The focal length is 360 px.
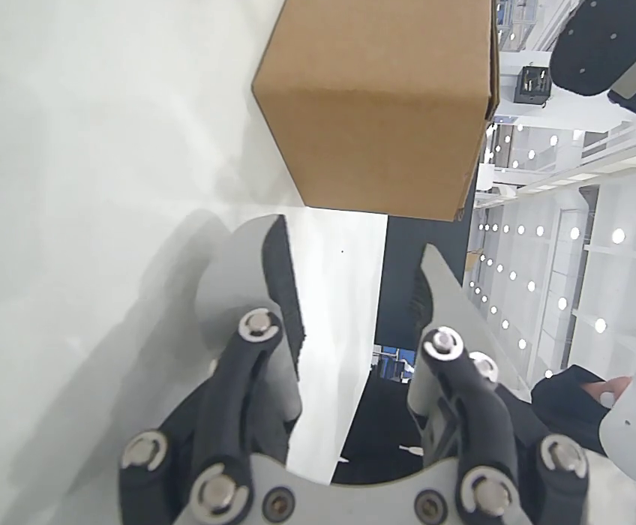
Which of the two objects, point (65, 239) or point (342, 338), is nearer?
point (65, 239)

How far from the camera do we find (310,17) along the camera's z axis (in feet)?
0.447

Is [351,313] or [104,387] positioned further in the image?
[351,313]

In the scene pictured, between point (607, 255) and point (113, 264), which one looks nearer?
point (113, 264)

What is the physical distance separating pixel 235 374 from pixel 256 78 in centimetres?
10.6

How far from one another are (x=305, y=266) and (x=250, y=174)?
0.088 metres

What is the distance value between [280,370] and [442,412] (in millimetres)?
36

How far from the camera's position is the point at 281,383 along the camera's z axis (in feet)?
0.276

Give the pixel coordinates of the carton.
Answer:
[379, 96]

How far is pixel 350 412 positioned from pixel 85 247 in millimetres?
444

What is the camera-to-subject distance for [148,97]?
8.4cm

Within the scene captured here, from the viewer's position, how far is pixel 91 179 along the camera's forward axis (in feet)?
0.237

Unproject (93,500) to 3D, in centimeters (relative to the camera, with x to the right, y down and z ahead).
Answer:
(-4.9, 5.1, 7.9)

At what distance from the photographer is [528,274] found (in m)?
5.822

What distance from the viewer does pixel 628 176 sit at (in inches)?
196.85

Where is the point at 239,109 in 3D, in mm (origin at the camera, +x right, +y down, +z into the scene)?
(-26, -52, 122)

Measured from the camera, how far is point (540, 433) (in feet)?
0.229

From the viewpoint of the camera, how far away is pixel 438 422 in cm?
7.3
